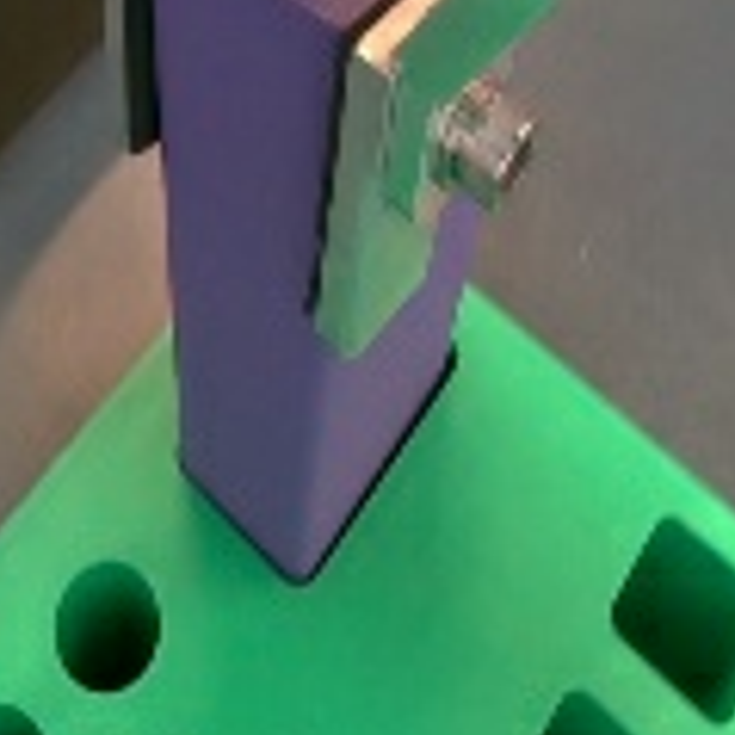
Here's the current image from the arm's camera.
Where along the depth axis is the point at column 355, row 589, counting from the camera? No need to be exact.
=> It's roughly 21cm from the lens.
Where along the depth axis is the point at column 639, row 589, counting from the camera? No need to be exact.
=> It's roughly 24cm from the lens.
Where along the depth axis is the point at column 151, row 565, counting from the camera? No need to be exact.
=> It's roughly 20cm from the lens.
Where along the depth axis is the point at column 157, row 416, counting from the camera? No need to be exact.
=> It's roughly 21cm from the lens.
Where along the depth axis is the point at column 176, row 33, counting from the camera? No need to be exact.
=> It's roughly 13cm from the lens.
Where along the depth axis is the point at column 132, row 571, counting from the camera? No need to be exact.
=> It's roughly 20cm from the lens.
